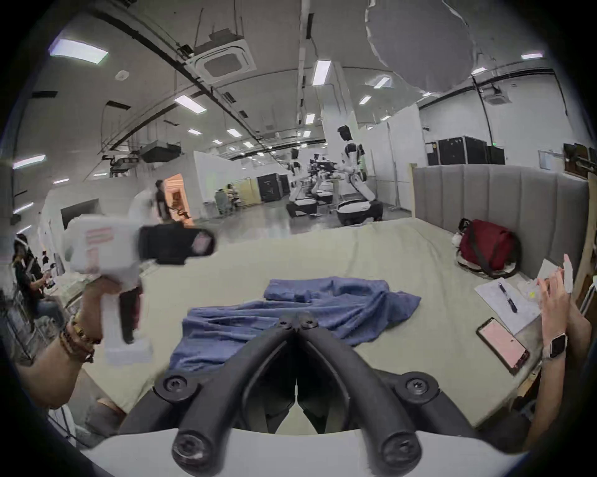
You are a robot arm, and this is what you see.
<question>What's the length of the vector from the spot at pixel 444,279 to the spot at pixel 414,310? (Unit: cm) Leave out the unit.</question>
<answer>19.5</answer>
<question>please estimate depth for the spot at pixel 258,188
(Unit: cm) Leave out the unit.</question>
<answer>799.5</answer>
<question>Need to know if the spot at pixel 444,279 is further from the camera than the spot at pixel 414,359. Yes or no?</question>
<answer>yes</answer>
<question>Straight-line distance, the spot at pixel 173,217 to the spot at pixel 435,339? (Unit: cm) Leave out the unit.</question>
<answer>873.6</answer>
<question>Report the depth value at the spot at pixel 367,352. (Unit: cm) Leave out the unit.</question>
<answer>28.9</answer>
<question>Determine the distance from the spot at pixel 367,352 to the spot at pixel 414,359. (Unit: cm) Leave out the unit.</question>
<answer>9.9</answer>
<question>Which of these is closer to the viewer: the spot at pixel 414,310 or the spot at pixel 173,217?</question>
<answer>spot at pixel 414,310</answer>
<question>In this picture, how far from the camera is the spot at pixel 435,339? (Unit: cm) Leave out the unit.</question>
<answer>25.5</answer>
